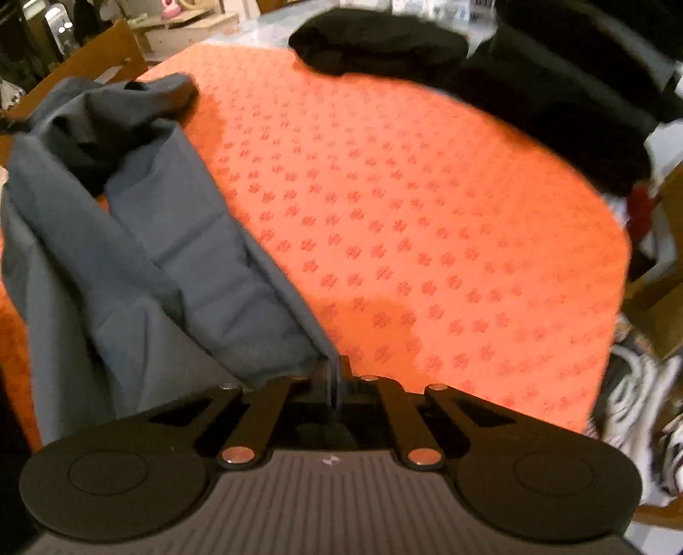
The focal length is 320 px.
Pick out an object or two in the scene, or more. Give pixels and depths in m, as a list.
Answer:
- orange patterned tablecloth [405,222]: 0.232 m

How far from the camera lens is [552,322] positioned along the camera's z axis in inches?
7.60

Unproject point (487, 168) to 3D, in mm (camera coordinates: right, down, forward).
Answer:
(143, -113, 259)

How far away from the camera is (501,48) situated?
225mm

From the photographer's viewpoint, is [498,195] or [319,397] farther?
[498,195]

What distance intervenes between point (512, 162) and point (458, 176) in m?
0.072

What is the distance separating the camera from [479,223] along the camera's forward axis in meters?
0.231

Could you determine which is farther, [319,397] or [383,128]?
[383,128]

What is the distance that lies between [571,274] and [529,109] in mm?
171

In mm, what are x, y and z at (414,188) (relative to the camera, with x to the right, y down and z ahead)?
(67, -84, 252)

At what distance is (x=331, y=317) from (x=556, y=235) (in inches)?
8.05

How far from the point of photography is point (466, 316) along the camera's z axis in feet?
0.652

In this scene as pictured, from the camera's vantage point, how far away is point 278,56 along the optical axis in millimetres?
383

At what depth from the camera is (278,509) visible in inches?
1.66

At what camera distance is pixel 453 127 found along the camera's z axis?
287 millimetres

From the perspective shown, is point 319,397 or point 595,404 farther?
point 595,404

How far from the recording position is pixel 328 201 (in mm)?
245

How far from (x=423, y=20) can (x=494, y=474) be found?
1.746ft
